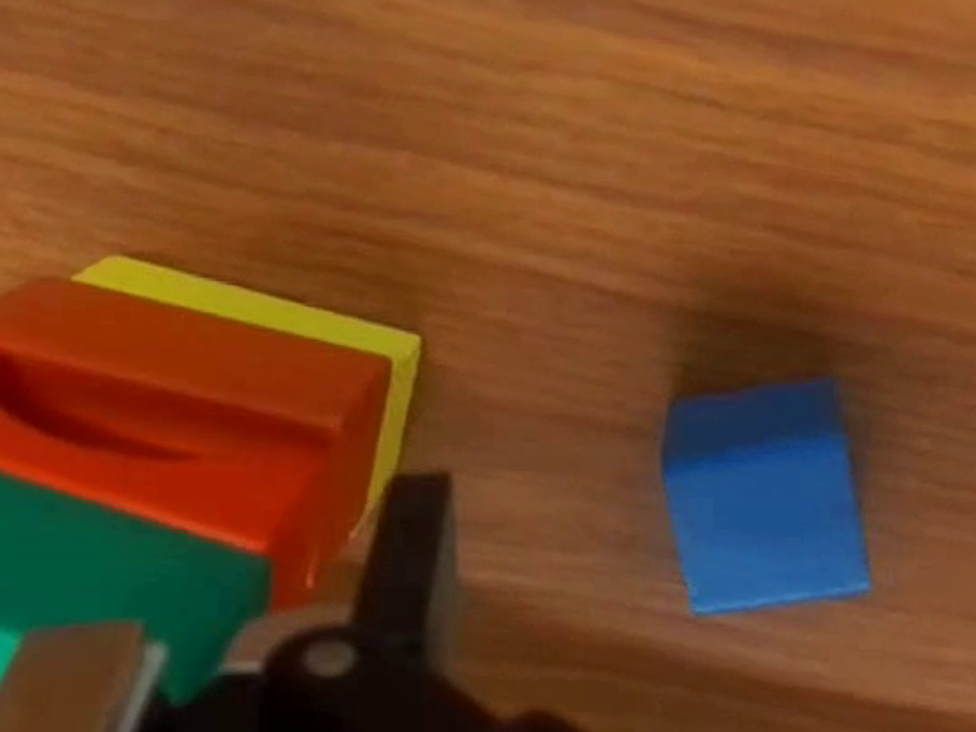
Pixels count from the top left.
- Cropping away the half of the image without the blue block located at (x=754, y=444), which half would be kept, right or left? Answer in JSON.
- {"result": "right"}
- After a horizontal flip (left swapped with right), which half of the image would the blue block located at (x=754, y=444) be in, left or right? Answer in JSON.
- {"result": "left"}
